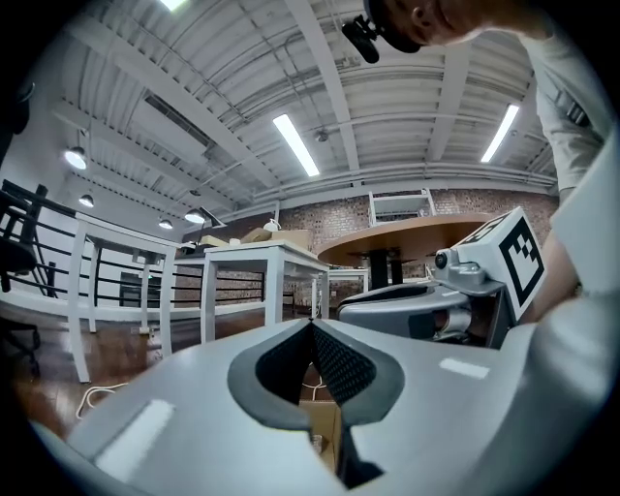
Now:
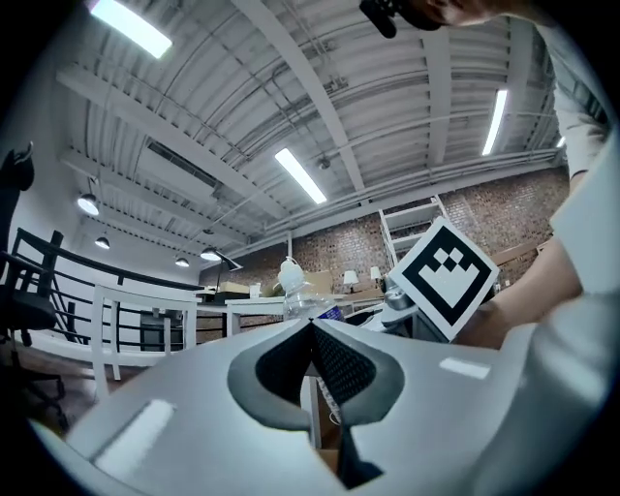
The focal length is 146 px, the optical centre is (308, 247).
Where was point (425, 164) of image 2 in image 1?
[423, 158]
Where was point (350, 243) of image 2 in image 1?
[336, 221]
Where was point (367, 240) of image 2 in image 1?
[353, 221]
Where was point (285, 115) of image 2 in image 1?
[290, 83]
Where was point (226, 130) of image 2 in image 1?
[228, 89]
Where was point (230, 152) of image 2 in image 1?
[228, 112]
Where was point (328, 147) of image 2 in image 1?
[329, 122]
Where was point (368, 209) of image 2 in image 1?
[359, 191]
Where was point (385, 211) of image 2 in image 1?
[375, 195]
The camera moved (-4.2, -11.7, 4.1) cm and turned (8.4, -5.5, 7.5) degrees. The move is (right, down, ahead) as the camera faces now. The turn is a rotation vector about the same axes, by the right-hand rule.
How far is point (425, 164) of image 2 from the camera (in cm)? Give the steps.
In image 1: (423, 158)
Lens distortion: too large to triangulate
Depth by eye ≈ 233.3 cm
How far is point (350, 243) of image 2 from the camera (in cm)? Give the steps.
In image 1: (336, 221)
Lens distortion: small
Without the rotation = (336, 221) rotated by (-8.4, 5.5, -7.5) degrees = (348, 238)
Shift in y = 238 - 243 = -5 px, too small to triangulate
Depth by eye ≈ 305.4 cm
